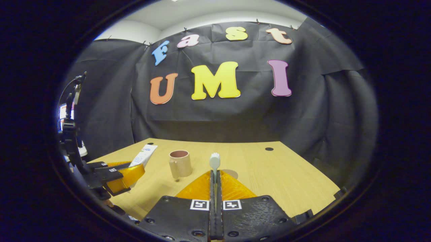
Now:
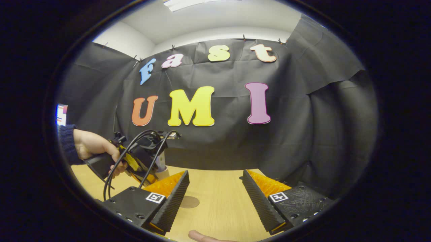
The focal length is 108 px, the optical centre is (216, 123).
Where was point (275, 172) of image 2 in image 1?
[296, 145]
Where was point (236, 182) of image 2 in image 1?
[264, 153]
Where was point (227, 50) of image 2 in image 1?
[244, 31]
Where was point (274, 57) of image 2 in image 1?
[290, 40]
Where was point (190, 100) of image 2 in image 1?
[213, 74]
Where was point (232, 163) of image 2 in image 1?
[258, 133]
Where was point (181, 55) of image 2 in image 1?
[196, 36]
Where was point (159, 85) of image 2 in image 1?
[178, 63]
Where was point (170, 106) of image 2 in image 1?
[193, 81]
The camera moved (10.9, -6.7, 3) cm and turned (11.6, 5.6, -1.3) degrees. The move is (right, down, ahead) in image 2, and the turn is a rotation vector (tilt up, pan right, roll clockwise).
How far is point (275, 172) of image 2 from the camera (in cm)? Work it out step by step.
In image 1: (296, 145)
Lens distortion: too large to triangulate
Depth ~ 59.5 cm
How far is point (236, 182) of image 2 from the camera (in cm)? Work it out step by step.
In image 1: (264, 153)
Lens distortion: too large to triangulate
Depth ~ 49.1 cm
